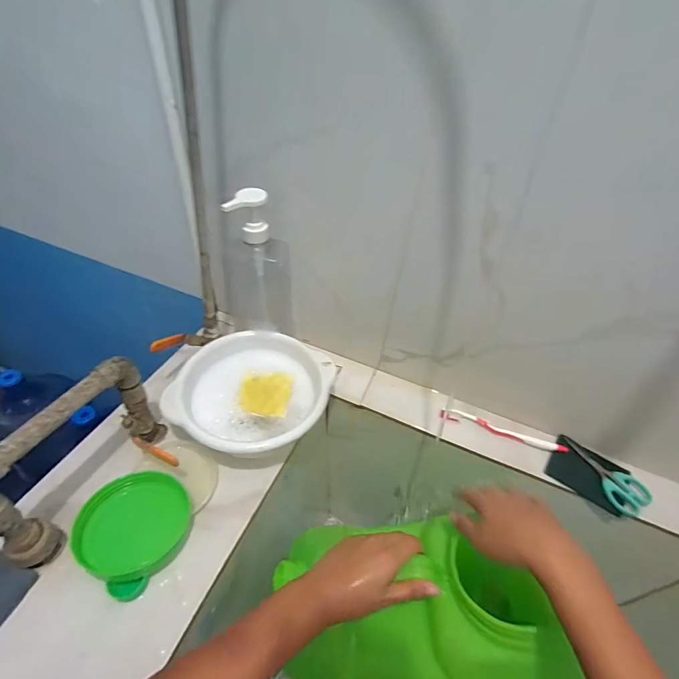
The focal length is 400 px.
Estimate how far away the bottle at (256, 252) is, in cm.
59.3
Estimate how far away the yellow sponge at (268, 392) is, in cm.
58.1
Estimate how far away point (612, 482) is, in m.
0.562
